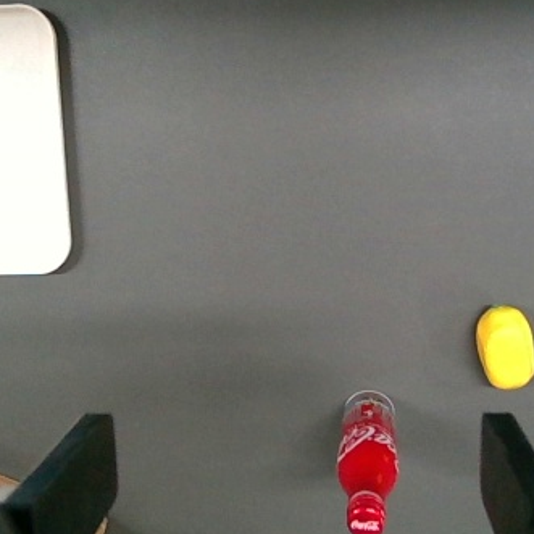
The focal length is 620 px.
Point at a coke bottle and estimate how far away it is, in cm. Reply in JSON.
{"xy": [367, 457], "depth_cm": 50.7}
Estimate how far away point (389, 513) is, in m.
0.645
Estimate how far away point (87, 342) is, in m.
0.642
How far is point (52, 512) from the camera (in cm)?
11.1
